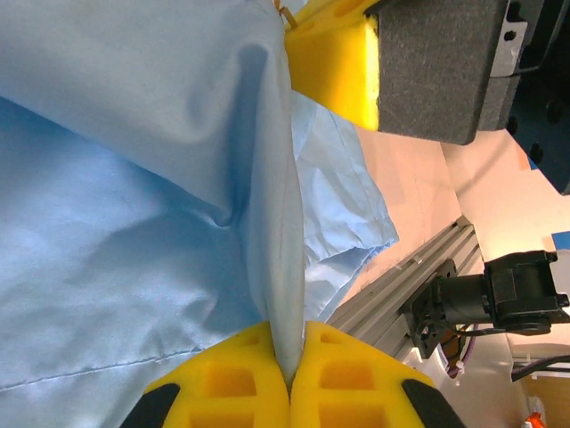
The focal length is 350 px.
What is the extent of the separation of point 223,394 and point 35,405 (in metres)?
0.11

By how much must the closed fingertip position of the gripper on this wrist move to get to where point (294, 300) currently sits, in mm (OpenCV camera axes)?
(0, -17, -20)

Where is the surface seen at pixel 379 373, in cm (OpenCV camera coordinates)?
(1.8, 3.1, 6.7)

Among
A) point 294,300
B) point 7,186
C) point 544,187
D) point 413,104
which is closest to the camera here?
point 294,300

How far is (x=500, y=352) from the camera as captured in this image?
652 mm

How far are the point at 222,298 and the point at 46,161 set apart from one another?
108mm

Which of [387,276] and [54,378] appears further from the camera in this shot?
[387,276]

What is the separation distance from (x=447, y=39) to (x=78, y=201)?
15.0 cm

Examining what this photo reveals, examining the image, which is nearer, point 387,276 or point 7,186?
point 7,186

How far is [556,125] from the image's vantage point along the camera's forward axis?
0.10 meters

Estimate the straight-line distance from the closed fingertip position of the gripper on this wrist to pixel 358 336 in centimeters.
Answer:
25.8

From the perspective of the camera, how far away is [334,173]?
31.4cm

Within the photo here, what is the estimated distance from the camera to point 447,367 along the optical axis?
45.4 cm

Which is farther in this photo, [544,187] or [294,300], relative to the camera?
[544,187]

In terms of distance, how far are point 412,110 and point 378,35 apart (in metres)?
0.03

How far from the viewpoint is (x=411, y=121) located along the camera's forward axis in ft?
0.35

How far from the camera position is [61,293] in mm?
147

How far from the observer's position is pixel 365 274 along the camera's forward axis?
0.36 meters

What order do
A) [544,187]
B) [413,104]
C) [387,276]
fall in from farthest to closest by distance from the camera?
[544,187], [387,276], [413,104]

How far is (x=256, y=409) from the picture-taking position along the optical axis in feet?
0.19

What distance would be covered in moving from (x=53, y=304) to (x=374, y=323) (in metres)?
0.29

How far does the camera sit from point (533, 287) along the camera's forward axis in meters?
0.38

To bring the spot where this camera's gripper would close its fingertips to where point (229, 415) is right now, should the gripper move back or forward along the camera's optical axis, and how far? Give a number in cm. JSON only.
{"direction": "back", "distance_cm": 3.3}

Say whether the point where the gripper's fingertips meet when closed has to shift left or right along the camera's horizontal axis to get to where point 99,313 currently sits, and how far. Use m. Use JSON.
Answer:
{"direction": "left", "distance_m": 0.084}

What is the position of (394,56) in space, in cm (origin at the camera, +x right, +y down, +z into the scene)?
(2.9, -4.2, 9.3)

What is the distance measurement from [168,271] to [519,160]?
703mm

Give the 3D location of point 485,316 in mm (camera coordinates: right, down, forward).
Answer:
(242, 125, 419)
